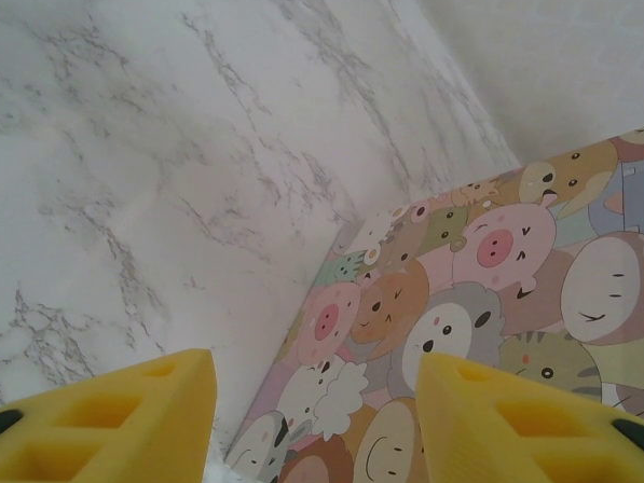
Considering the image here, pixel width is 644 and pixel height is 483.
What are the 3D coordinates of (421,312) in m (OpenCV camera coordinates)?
(0.055, 0.039, 0.235)

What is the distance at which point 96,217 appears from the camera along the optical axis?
0.811 ft

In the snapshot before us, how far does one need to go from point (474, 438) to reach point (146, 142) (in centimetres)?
27.2

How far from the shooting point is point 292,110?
0.370m

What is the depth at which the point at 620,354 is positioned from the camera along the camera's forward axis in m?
0.153

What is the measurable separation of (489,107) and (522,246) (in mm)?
487

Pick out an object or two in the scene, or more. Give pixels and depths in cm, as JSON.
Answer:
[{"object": "paper bag", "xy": [477, 309], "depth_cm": 20.9}]

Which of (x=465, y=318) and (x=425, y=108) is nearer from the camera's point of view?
(x=465, y=318)

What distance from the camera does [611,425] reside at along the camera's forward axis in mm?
63

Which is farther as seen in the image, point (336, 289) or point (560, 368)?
point (336, 289)

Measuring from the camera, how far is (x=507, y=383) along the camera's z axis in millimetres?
76

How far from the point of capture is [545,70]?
1.892 ft

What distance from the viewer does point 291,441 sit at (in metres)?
0.239

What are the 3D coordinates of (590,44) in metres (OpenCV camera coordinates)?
(0.337, -0.247, 0.531)

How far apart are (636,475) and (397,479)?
0.147m

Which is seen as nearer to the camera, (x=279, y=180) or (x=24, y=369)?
(x=24, y=369)

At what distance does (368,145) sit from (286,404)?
0.269m

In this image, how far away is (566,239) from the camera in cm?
20.0
